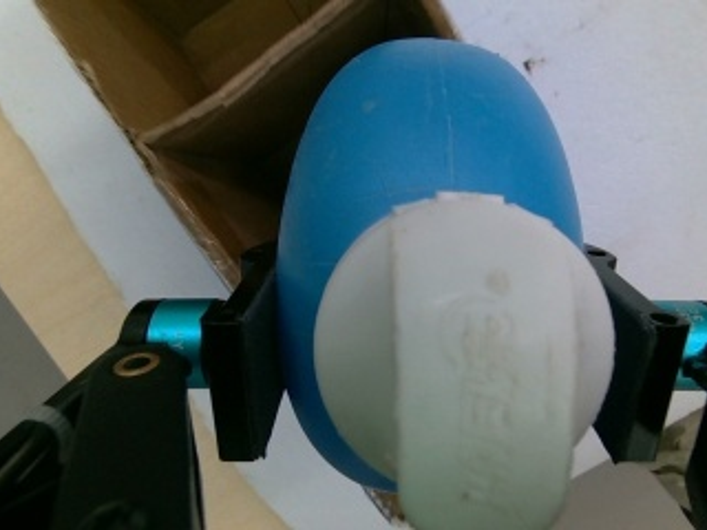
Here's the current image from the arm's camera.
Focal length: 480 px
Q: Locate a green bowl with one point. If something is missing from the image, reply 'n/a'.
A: n/a
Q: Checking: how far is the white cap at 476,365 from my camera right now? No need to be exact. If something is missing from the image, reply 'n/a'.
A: About 5 cm.
